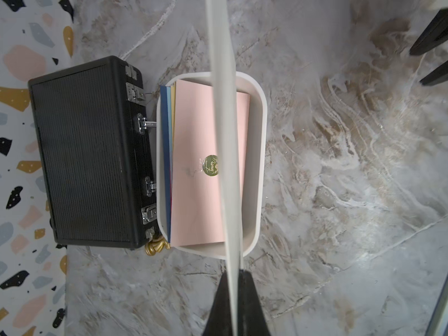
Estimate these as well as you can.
Measured across, the case at pixel (x=88, y=151) comes to 212 millimeters.
Between the box at pixel (x=262, y=145) and the case at pixel (x=88, y=151), the more distant from the lens is the case.
The camera is separated from the pink envelope at pixel (x=198, y=203) by 284 millimeters.
